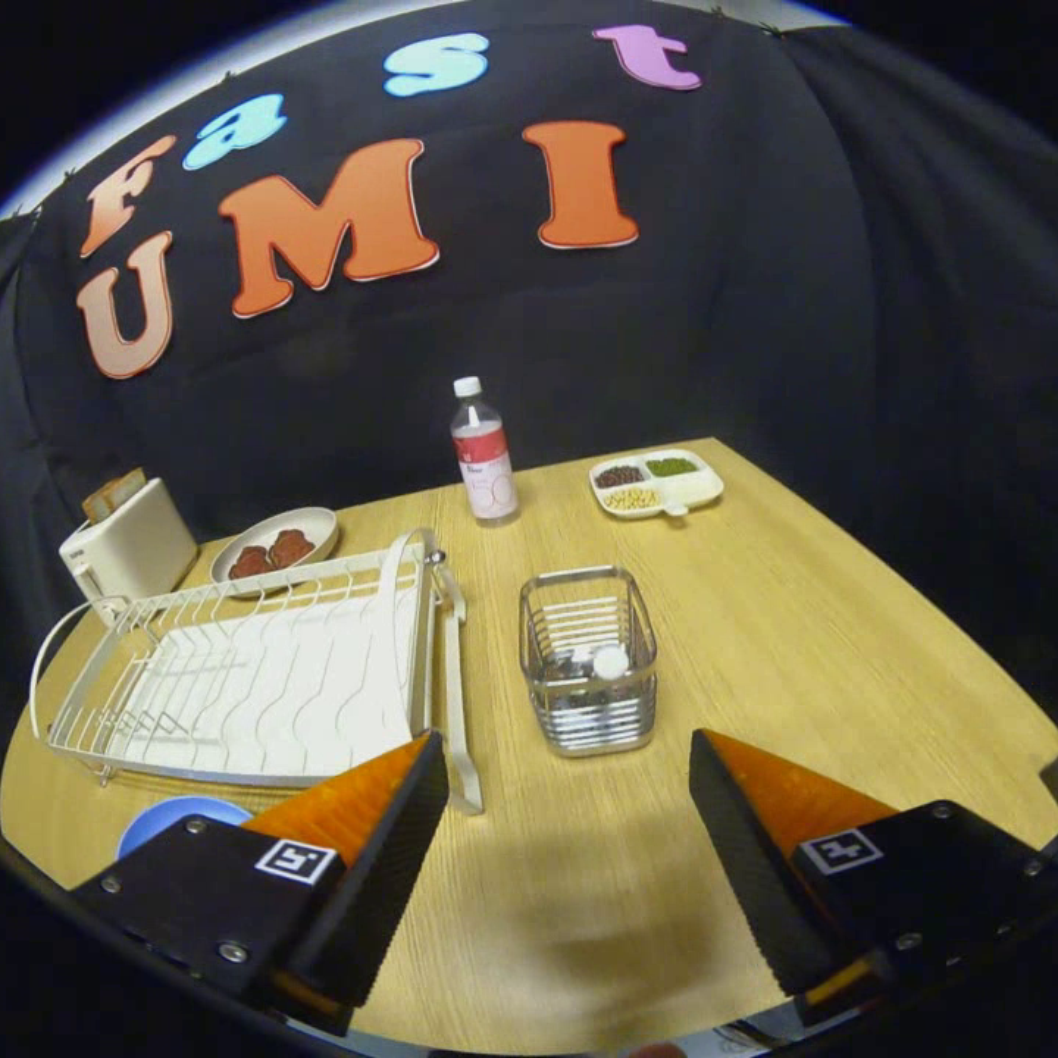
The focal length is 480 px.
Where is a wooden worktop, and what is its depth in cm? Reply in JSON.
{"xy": [855, 661], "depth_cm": 28.3}
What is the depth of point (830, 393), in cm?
65.6
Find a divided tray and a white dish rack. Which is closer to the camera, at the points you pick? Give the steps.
Divided tray: at (656, 482), depth ≈ 53.2 cm
White dish rack: at (253, 676), depth ≈ 34.4 cm
Compare the depths: 34.4 < 53.2
Closer: white dish rack
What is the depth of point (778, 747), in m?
0.234
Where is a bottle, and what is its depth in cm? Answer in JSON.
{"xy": [484, 453], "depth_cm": 48.9}
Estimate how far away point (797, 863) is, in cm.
6.3
